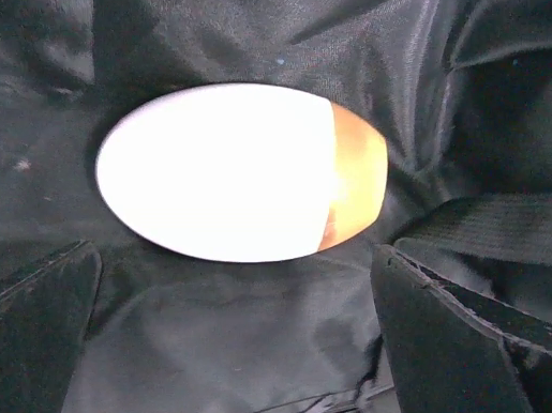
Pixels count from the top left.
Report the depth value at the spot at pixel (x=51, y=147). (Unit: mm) 144 mm.
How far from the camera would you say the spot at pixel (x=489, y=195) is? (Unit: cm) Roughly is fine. 17 cm.
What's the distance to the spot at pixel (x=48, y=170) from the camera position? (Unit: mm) 146 mm.
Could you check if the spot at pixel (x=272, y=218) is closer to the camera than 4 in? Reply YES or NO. NO.
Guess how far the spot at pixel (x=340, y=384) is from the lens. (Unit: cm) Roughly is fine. 20 cm.
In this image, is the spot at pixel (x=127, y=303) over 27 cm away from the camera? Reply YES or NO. NO.
